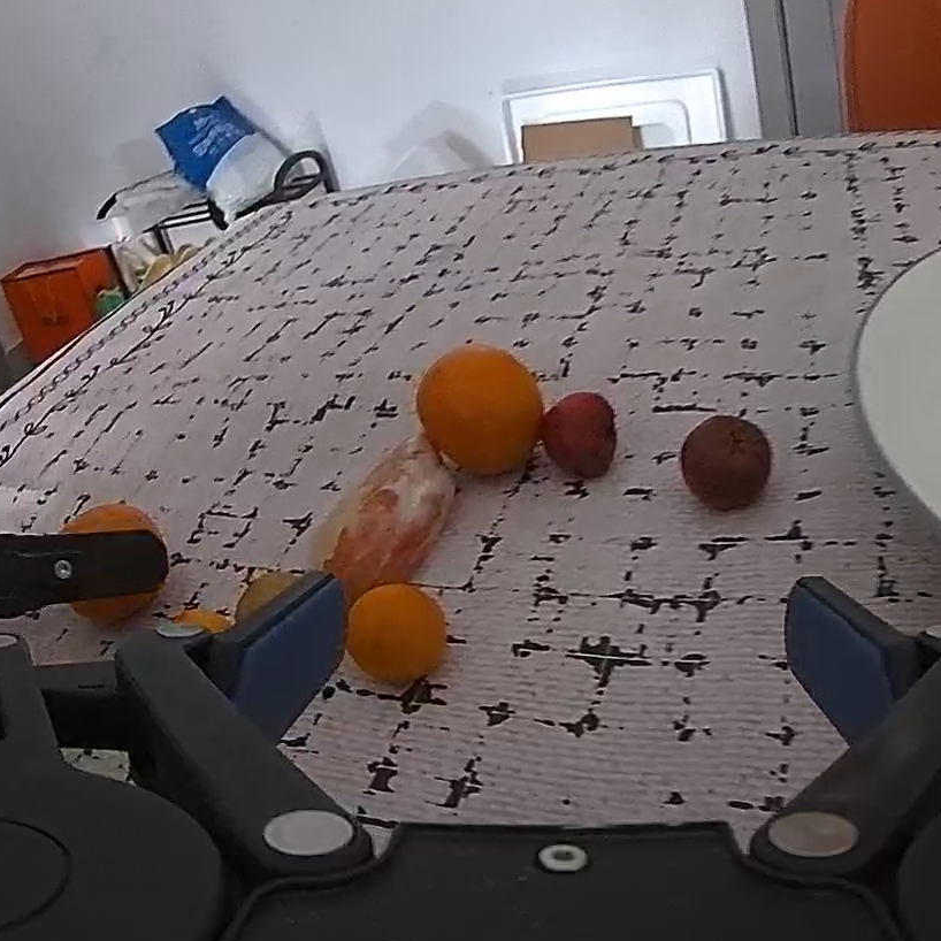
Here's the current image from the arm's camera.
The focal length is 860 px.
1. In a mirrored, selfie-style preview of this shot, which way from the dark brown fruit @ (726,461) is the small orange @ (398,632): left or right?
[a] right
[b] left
[a]
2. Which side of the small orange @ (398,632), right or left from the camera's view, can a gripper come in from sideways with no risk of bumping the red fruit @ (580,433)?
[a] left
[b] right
[a]
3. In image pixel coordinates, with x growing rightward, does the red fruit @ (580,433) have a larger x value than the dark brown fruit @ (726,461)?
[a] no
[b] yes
[a]
